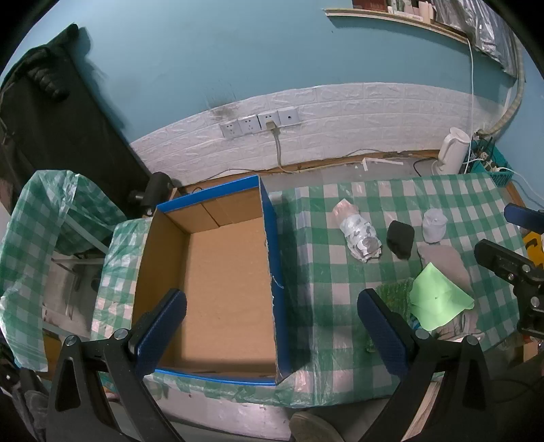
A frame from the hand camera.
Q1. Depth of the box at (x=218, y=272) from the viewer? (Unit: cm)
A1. 40.1 centimeters

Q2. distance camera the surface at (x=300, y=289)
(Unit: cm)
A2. 32.7 centimeters

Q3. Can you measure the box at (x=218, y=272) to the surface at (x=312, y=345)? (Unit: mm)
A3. 228 millimeters

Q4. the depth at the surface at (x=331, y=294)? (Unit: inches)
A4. 12.3 inches

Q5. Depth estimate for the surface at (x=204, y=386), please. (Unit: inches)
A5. 10.6 inches

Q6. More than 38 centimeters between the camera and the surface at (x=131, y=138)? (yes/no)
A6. Yes

